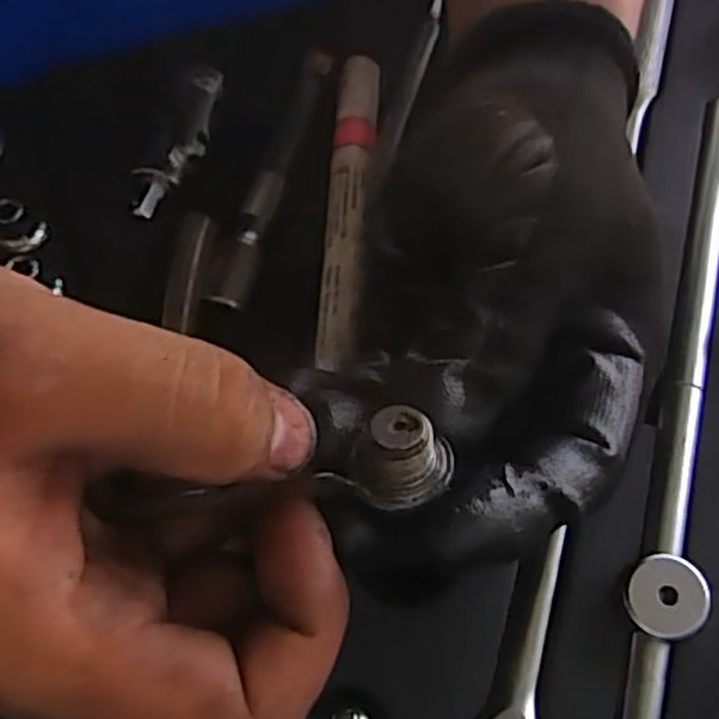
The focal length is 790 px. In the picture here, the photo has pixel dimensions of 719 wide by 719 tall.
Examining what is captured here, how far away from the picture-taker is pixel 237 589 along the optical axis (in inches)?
6.52

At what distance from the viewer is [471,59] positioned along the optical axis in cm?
23.8

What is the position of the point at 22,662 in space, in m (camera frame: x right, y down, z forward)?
(-0.055, 0.050, 0.131)

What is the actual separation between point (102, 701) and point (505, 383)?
10.3cm

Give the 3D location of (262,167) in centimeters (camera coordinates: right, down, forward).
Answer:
(-3.4, -6.8, 30.2)

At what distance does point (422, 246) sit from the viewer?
225 millimetres

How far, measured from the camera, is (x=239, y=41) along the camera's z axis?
13.03 inches

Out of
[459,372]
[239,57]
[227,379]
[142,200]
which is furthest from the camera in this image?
[239,57]

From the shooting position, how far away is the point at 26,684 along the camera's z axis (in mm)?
131

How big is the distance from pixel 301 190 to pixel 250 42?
7.3 centimetres

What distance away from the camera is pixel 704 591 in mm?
200

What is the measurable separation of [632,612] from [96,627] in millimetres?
137

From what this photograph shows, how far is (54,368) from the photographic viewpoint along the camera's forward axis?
0.435ft

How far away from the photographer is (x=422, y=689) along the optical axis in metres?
0.204

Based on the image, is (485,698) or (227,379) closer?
(227,379)

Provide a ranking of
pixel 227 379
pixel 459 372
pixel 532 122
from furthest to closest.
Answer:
pixel 532 122, pixel 459 372, pixel 227 379

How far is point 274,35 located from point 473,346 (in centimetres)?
20.9

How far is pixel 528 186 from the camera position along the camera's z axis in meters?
0.186

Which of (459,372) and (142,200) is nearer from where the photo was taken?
(459,372)

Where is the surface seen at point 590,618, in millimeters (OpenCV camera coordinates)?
(65, 73, 208)

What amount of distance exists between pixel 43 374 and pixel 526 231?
10.7 cm

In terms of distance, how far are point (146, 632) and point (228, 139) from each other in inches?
8.34

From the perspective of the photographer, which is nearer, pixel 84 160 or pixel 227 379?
pixel 227 379
